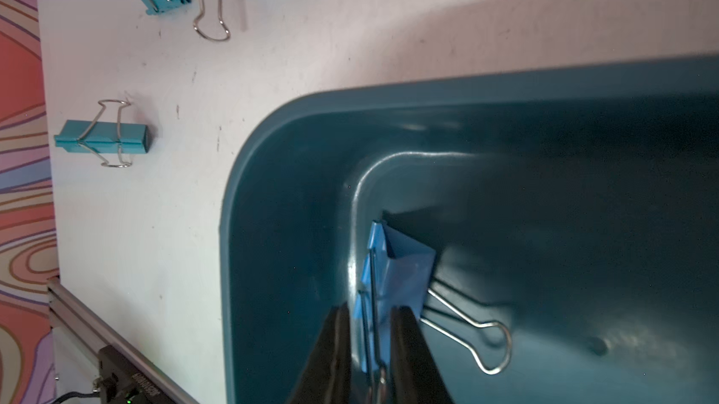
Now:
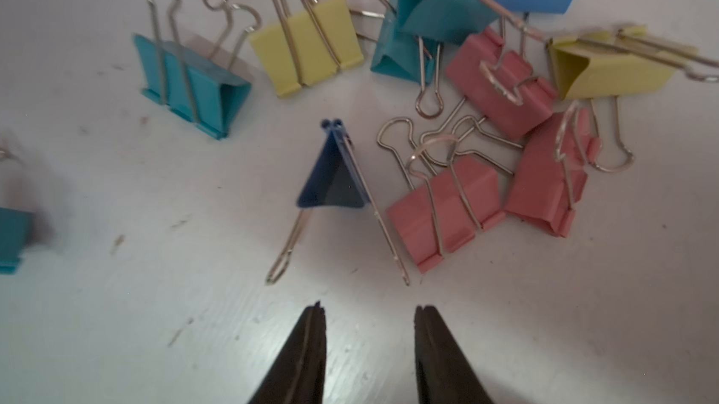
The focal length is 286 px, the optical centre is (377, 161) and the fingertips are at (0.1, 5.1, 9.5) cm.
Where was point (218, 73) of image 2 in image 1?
out of view
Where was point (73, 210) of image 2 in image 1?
[158, 109]
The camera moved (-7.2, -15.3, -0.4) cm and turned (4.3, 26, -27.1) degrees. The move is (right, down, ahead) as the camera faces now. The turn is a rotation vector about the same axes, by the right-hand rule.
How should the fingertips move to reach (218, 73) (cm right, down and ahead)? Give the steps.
Match in image 1: out of view, so can't triangulate
Estimated depth ≈ 14.6 cm
Right of the camera ≈ -8.1 cm
Down from the camera ≈ -4.2 cm
Offset = (right, down, depth) − fingertips = (-8.1, -4.2, 14.6) − (0.1, 5.1, 9.5) = (-8.2, -9.3, 5.1) cm
Between the fingers? no
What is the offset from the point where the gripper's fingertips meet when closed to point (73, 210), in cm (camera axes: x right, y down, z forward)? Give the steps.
Match in image 1: (158, 109)
Lens distortion: small
With the camera's turn undone = (158, 109) rotated by (-4.3, -26, 27.1) degrees = (-70, -90)
Shift in y = -90 − 210 = -300 px
Pixels from centre = -90 − 161 = -251 px
Depth = (focal length × move down − pixels from centre × move ahead) ÷ shift = (286 × (-15.3) − (-251) × (-0.4)) ÷ (-300) = (-4375.8 − 100.4) ÷ (-300) = -4476.2 ÷ (-300) = 14.9 cm
Right of the camera ≈ -15.8 cm
Down from the camera ≈ 2.4 cm
Offset = (right, down, depth) − fingertips = (-15.8, 2.4, 14.9) − (0.1, 5.1, 9.5) = (-15.9, -2.7, 5.4) cm
Between the fingers? no
